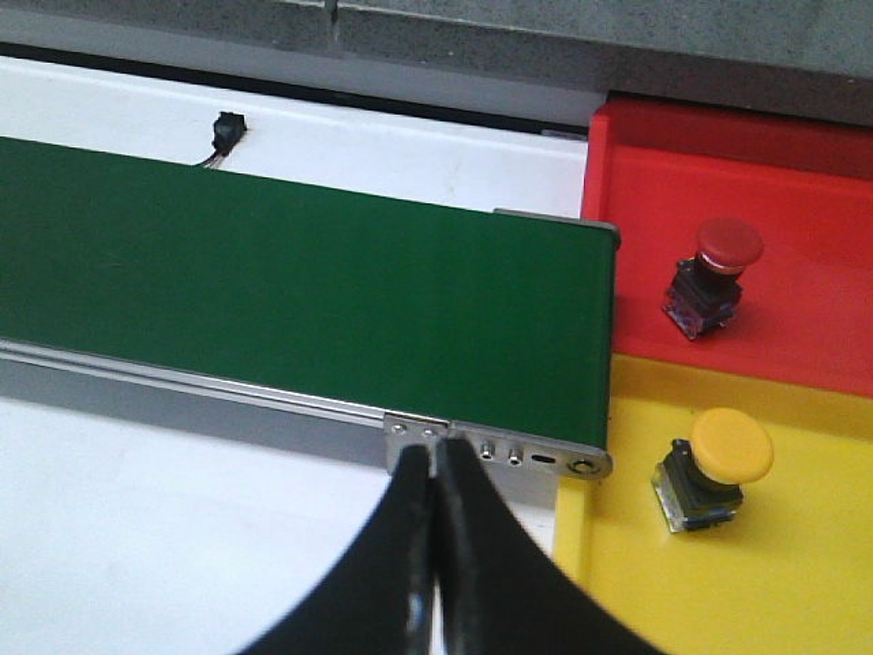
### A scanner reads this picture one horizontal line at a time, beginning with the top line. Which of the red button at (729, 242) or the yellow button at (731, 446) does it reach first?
The red button.

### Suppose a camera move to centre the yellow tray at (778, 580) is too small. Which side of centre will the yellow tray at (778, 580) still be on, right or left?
Right.

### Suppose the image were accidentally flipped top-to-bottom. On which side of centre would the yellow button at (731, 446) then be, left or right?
Right.

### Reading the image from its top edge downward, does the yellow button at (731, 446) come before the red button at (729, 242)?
No.

